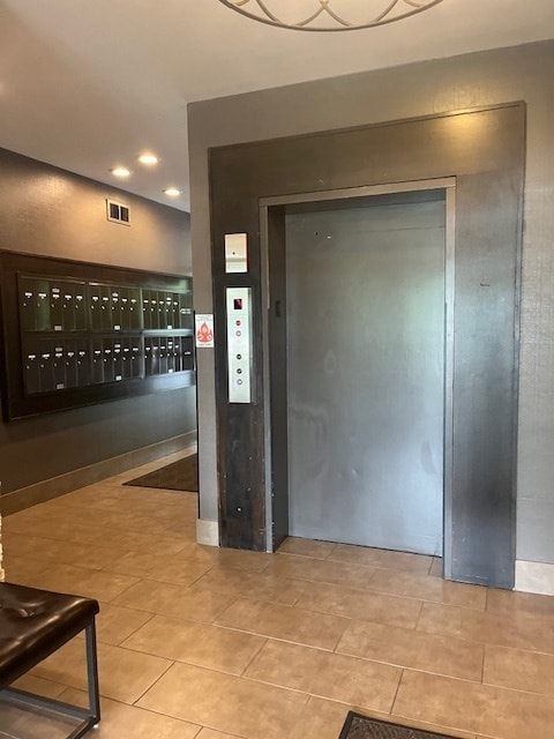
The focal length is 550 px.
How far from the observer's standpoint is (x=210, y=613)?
266 cm

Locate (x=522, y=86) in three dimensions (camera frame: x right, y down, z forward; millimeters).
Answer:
(1198, -1384, 2682)

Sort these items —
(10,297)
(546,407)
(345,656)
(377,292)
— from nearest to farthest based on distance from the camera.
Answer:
(345,656), (546,407), (377,292), (10,297)

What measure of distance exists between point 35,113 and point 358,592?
343 cm

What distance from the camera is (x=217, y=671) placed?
2.21 metres

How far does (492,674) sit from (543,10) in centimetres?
279

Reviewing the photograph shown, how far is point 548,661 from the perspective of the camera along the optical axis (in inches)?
88.4

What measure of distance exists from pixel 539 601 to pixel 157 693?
1.87m

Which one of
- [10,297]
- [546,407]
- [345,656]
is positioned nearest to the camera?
[345,656]

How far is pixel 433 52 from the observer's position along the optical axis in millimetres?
2748

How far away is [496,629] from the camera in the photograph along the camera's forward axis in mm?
2479

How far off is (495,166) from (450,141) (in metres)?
0.26

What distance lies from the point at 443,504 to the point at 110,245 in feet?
12.6

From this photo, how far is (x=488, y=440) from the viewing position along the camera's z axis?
9.33 feet

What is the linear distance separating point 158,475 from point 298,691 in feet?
11.0

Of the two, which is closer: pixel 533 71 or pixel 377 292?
pixel 533 71

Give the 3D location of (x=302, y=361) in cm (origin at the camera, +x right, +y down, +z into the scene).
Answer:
(17, -5, 354)

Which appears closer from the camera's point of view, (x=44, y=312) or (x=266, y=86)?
(x=266, y=86)

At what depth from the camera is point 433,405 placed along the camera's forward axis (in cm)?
325

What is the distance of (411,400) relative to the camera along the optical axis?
3.30m

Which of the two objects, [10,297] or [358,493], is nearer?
[358,493]

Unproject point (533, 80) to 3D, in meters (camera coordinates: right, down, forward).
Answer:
(1.25, -1.40, 2.67)

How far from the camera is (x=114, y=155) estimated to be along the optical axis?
428 centimetres
